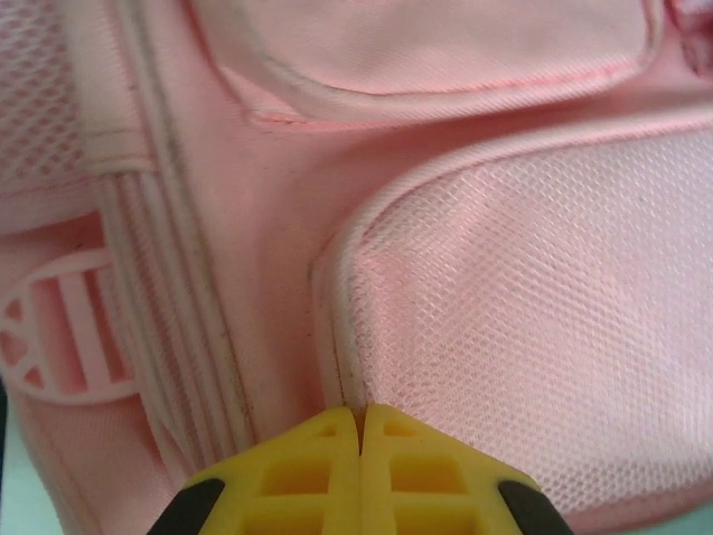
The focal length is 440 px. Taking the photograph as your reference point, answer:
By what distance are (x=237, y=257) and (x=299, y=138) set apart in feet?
0.106

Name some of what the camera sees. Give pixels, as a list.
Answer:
- mesh pocket (535,325)

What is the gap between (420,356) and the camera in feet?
0.329

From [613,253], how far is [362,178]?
2.56 inches

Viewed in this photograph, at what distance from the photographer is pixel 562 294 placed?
0.107 metres

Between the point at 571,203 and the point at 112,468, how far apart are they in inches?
4.94

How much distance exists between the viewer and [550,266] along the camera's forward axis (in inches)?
4.16

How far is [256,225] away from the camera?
0.102 metres

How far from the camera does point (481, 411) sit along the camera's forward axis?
4.09 inches

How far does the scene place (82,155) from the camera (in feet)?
0.316

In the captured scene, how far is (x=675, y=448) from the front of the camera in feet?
0.363

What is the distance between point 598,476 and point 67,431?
5.00 inches

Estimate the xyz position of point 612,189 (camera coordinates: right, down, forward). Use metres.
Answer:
(0.064, -0.019, 0.110)

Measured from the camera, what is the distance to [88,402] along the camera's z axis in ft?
0.326

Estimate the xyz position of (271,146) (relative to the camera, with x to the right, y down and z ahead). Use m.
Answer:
(-0.020, -0.029, 0.105)
